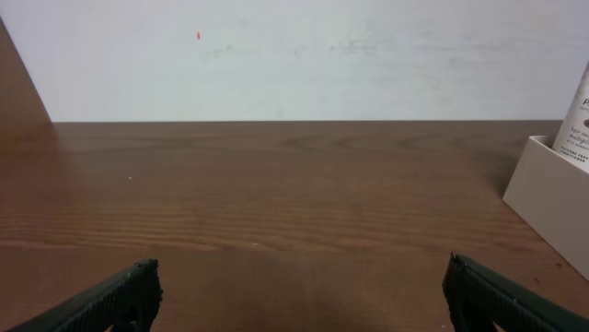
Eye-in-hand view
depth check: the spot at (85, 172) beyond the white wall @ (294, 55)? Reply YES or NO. NO.
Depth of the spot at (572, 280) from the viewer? 28.2 centimetres.
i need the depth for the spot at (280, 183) 42.8 centimetres.
